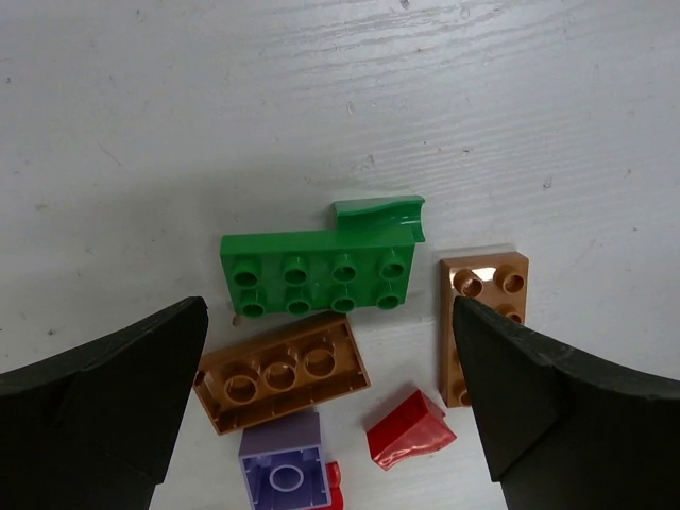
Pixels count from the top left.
### With left and right reversed by mistake, which of the red lego located at [414, 430] or the purple lego located at [282, 457] would be picked as 'the one on the left'?
The red lego.

### Which is horizontally closer to the left edge of the image, the red lego located at [414, 430] or the purple lego located at [282, 457]?
The purple lego.

